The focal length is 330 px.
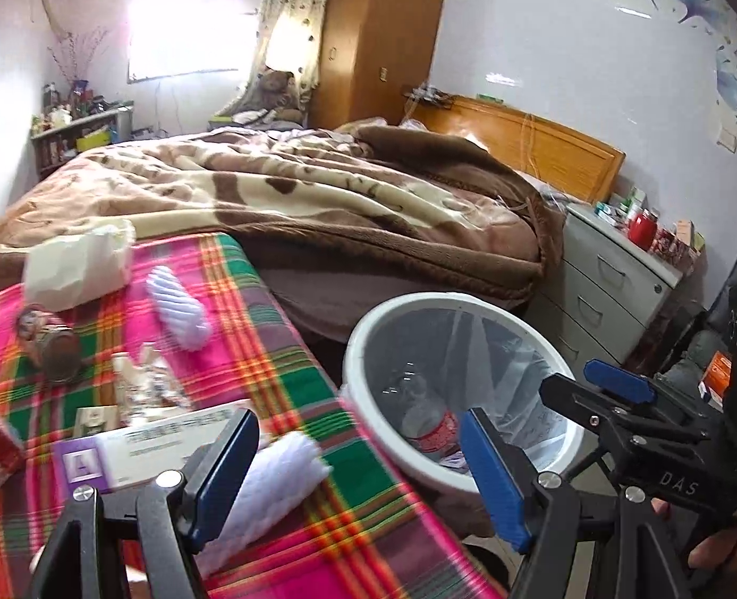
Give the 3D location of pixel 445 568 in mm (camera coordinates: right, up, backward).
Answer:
(48, -158, -141)

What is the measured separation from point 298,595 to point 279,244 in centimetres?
45.2

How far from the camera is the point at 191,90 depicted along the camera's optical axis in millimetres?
1811

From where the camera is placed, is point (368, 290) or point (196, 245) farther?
point (368, 290)

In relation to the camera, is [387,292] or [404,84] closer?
[387,292]

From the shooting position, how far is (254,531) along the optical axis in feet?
0.442

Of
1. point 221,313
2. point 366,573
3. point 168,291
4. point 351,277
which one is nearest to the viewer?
point 366,573

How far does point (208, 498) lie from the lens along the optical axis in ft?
0.209

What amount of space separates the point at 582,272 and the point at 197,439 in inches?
38.17

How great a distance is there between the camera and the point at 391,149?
110.7cm

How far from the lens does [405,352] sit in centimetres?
35.8

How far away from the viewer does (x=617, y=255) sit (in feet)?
2.245

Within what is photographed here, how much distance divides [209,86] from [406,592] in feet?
9.088

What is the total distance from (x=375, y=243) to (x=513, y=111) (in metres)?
1.250

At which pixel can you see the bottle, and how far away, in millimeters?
(432, 429), 321 millimeters

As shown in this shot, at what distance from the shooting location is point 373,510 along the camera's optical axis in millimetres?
170

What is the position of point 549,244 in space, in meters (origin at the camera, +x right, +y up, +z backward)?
(0.476, 0.153, -0.765)

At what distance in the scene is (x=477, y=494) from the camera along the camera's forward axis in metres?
0.183
